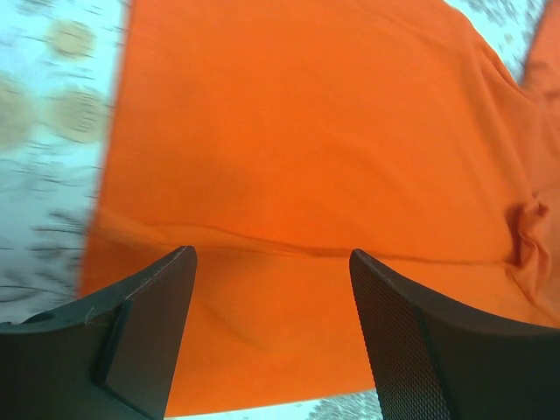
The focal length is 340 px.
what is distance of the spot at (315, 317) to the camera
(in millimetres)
243
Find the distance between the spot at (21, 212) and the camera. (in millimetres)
164
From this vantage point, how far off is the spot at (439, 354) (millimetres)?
68
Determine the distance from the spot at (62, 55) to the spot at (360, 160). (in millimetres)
198
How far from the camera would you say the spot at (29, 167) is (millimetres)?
166
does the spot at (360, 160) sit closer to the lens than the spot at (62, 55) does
No
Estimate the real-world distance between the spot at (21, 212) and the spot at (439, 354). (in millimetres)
185
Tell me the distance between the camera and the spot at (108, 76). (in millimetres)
181
